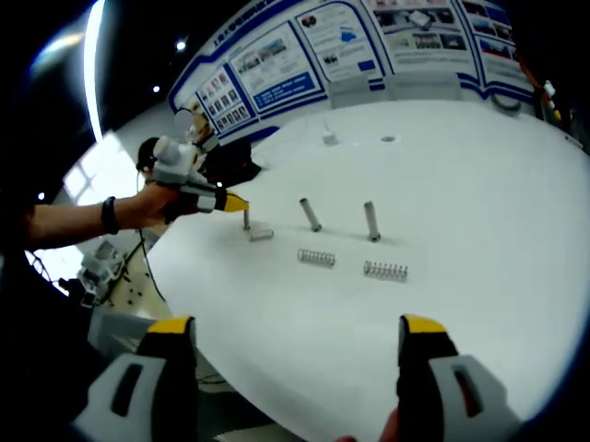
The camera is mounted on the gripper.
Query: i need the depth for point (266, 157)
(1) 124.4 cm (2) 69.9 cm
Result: (2) 69.9 cm
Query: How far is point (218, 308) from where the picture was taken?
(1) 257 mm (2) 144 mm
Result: (1) 257 mm
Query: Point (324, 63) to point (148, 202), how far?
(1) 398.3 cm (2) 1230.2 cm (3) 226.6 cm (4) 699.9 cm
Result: (3) 226.6 cm
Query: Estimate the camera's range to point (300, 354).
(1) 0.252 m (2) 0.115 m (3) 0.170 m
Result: (3) 0.170 m
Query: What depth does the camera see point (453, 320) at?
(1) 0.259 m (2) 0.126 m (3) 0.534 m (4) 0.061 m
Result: (2) 0.126 m
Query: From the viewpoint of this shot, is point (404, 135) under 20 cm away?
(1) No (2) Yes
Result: (1) No
